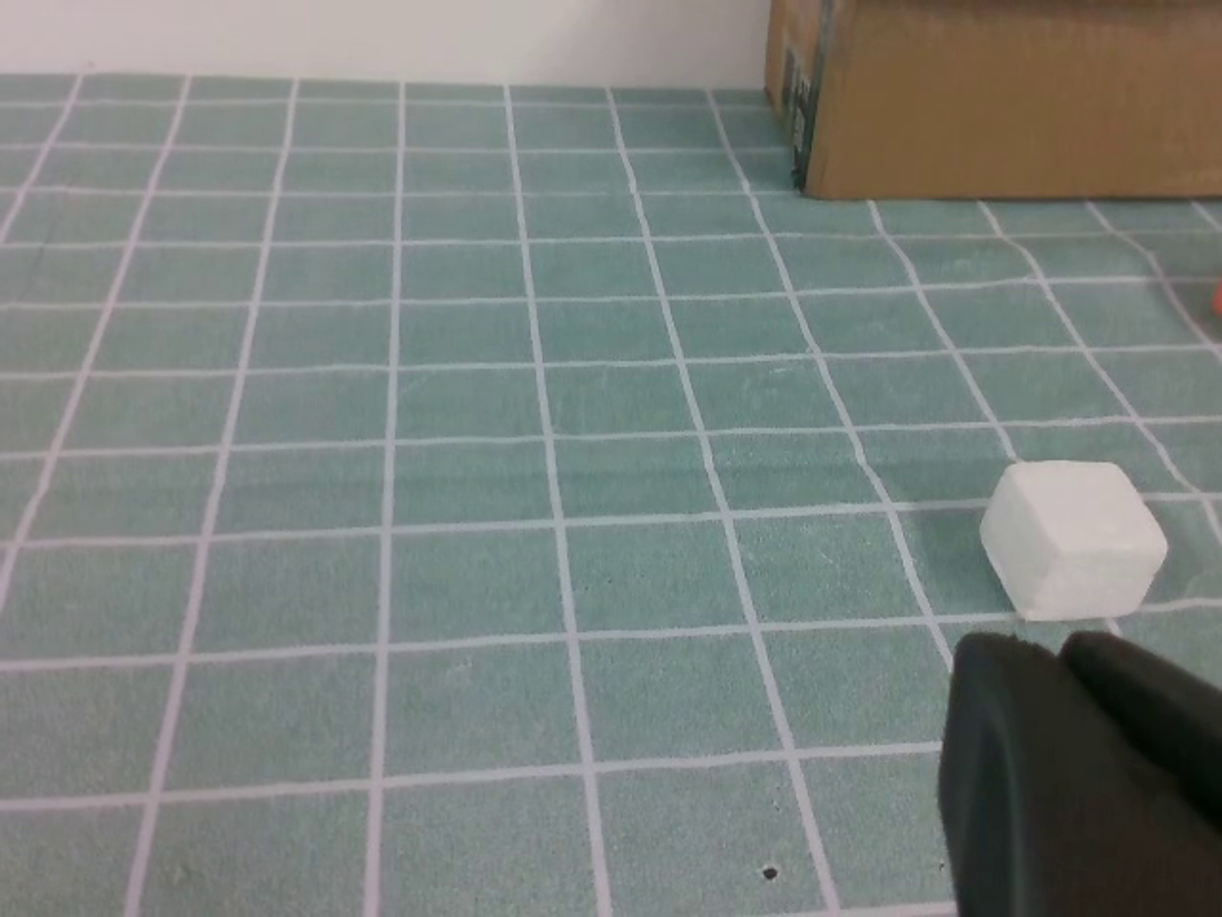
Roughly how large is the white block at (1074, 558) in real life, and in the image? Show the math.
Physical size: about 4.3 cm
Opposite edges: (1074, 461), (1074, 619)
Apparent size = 619 - 461 = 158 px
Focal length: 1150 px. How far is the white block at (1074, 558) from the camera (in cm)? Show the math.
Distance = focal length * physical size / apparent size = 1150 * 4.3 / 158 = 31.3 cm
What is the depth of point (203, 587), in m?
0.305
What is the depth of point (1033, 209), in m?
0.466
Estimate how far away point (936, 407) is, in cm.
37.1
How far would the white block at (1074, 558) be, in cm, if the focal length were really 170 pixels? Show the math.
Distance = focal length * physical size / apparent size = 170 * 4.3 / 158 = 4.6 cm
